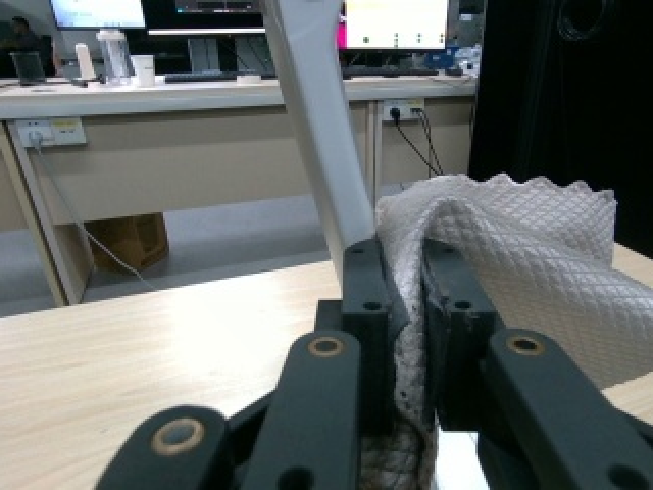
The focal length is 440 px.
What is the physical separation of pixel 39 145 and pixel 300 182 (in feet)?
2.793

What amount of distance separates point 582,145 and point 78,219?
1712mm

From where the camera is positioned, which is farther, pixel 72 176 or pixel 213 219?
pixel 213 219

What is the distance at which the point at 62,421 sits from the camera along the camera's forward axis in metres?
0.362

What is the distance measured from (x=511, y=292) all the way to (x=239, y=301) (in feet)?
1.392

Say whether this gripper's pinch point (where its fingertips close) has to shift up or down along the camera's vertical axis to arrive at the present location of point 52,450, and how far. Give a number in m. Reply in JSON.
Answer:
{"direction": "down", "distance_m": 0.143}

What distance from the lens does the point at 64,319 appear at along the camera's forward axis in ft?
1.619

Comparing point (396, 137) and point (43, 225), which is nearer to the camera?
point (43, 225)

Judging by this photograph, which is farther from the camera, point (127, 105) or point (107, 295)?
point (107, 295)

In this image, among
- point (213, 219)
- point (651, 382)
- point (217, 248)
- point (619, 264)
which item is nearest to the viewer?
point (651, 382)

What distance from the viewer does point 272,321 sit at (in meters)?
0.473

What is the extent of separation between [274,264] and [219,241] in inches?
14.76

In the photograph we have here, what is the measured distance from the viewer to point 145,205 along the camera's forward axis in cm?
163.5

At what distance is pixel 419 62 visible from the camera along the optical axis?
2.037 m

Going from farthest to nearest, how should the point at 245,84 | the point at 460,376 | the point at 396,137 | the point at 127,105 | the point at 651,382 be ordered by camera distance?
the point at 396,137, the point at 245,84, the point at 127,105, the point at 651,382, the point at 460,376

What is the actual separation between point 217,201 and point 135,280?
522mm

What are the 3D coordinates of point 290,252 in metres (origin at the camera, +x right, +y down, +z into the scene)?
(-0.162, 0.033, 2.085)

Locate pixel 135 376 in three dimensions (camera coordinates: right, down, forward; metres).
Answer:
(-0.168, 0.117, 0.406)

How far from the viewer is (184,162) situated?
5.240 feet

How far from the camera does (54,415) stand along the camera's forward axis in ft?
1.210

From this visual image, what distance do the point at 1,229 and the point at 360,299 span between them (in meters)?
1.810

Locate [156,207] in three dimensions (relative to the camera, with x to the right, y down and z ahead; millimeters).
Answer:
(-610, -136, 1648)

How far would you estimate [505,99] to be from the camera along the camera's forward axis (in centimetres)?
147.8

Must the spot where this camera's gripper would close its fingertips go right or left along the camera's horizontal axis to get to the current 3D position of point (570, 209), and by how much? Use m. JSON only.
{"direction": "right", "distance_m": 0.060}

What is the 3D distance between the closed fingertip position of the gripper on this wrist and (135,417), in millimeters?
328

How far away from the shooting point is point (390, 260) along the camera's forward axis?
0.098 metres

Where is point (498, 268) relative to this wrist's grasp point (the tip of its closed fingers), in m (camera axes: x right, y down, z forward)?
(0.026, -0.002, 0.000)
